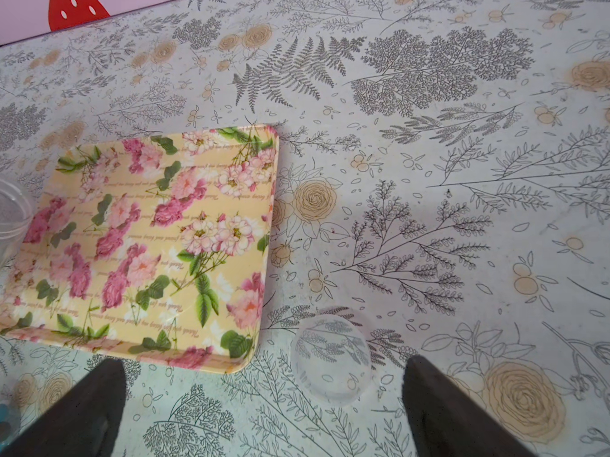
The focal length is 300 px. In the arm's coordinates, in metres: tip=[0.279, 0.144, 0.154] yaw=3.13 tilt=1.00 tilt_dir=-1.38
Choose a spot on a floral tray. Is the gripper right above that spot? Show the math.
Floral tray: at (141, 263)
Spot straight below the gripper: (324, 382)
Offset right in the image ≈ -0.170 m
Offset up in the image ≈ 0.097 m
Image right, in the arm's axes = (cos(yaw), sin(yaw)) = (cos(3.13), sin(3.13)) = (-1.000, 0.012)
Image up, in the arm's axes = (-sin(yaw), cos(yaw)) = (-0.012, -1.000)
Move = offset right × image right + offset up × image up = -0.170 × (-1.000, 0.012) + 0.097 × (-0.012, -1.000) = (0.169, -0.099) m
Goal = tip + move = (0.279, 0.144) + (0.169, -0.099) = (0.448, 0.045) m
Distance to move = √(0.169² + (-0.099)²) = 0.196 m
Lined up (within 0.02 m)? 0.196 ≥ 0.02, so no
